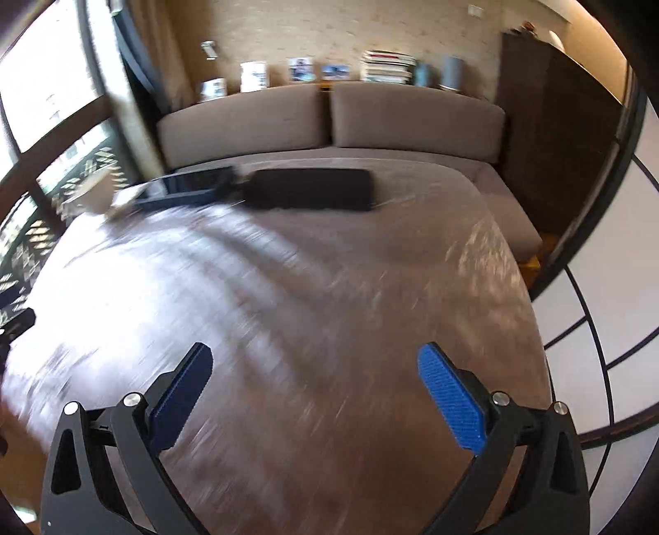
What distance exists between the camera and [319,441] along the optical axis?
12.1 cm

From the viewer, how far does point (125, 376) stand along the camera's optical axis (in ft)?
0.475

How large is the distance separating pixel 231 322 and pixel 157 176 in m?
1.538

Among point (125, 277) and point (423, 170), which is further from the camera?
point (423, 170)

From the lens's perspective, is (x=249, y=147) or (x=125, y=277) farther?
(x=249, y=147)

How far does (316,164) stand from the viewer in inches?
11.09

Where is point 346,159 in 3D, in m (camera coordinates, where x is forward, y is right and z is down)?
(0.288, 0.035, -0.145)

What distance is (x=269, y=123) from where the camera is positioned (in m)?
1.048

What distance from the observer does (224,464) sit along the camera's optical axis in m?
0.113

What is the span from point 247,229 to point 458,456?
24.2 centimetres

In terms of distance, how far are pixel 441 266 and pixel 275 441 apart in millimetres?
173

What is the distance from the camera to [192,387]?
0.086 meters

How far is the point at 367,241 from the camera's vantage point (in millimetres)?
206

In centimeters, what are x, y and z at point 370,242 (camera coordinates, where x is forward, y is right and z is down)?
(20.5, 4.3, -2.9)

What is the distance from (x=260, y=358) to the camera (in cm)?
15.4

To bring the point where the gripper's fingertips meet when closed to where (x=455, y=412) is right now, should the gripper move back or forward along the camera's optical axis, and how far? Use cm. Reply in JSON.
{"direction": "back", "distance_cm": 5.7}

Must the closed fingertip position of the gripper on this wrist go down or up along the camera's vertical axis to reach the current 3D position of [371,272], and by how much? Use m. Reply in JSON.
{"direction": "up", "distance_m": 0.040}

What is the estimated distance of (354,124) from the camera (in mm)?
1028

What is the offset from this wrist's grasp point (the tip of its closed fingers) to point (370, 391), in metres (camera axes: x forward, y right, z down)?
(0.008, 0.030, 0.031)

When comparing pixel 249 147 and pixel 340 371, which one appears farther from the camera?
pixel 249 147

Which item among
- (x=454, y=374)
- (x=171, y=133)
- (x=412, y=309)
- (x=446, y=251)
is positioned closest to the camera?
(x=454, y=374)

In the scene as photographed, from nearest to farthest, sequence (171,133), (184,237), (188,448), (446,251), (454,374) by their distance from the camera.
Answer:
(454,374)
(188,448)
(446,251)
(184,237)
(171,133)

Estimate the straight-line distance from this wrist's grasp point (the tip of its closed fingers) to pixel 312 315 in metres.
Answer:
0.042

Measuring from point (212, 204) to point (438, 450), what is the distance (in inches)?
11.76

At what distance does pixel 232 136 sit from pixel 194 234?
3.739ft

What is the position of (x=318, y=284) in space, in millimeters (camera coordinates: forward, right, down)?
(184, 0, 5)

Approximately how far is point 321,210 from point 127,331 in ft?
0.685
